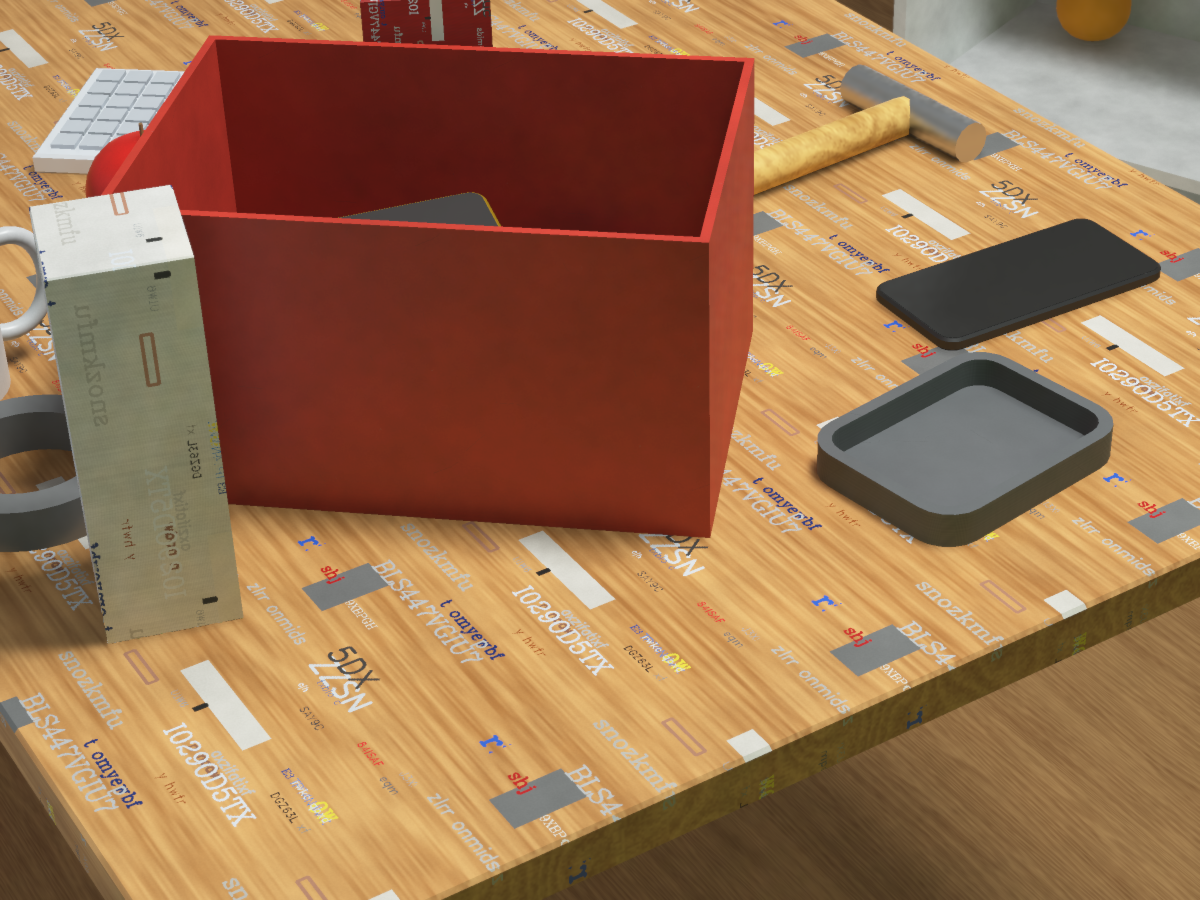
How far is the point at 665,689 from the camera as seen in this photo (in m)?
1.154

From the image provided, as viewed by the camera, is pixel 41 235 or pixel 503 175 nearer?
pixel 41 235

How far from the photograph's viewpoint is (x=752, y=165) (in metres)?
1.346

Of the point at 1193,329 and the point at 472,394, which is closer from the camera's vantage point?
the point at 472,394

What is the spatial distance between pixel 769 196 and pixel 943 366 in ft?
0.813

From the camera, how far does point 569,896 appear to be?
2.082 metres

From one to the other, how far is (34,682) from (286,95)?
0.376 meters

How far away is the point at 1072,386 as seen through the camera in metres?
1.357

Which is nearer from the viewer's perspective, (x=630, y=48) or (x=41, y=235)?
(x=41, y=235)

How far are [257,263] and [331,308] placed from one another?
0.137ft

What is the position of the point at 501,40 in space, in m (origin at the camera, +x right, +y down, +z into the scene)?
(-0.069, -0.288, 1.748)

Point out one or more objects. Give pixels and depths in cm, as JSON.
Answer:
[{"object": "box", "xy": [139, 410], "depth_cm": 112.8}, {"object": "phone", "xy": [1017, 283], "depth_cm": 143.4}]

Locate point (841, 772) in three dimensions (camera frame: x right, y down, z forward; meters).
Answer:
(0.214, 0.285, 2.201)

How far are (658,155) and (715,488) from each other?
205mm

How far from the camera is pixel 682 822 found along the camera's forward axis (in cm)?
110.9

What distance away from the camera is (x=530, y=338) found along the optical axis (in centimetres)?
120.1

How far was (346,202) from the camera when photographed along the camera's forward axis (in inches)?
55.24

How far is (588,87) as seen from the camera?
1339mm
